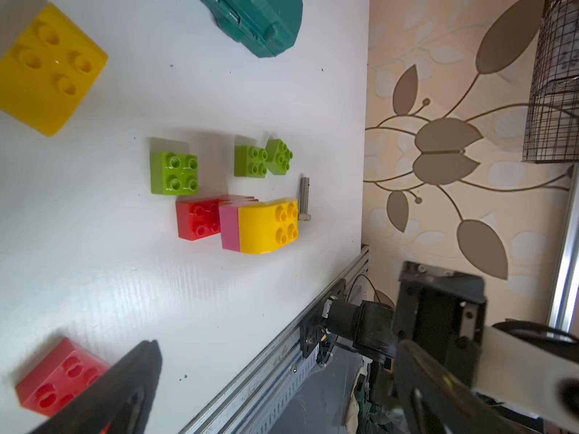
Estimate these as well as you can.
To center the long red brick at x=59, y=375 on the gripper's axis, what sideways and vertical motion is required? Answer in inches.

Go 5.1 in to the left and 2.2 in down.

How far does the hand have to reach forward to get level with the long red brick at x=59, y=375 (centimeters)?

Around 2.7 cm to go.

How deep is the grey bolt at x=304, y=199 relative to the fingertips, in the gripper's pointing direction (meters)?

Close to 0.285 m.

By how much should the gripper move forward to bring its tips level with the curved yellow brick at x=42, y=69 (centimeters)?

Looks like 8.4 cm.

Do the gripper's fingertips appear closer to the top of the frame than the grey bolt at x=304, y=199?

No.

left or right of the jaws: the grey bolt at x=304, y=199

Right, judging by the image.

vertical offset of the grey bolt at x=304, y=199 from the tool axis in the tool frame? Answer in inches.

For the arm to point straight at the grey bolt at x=304, y=199, its up/down shift in gripper coordinates is 2.3 in down.

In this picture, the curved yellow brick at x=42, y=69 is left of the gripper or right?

Pretty sure it's left.

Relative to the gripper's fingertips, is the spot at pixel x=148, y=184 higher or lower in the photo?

The spot at pixel x=148, y=184 is higher in the photo.

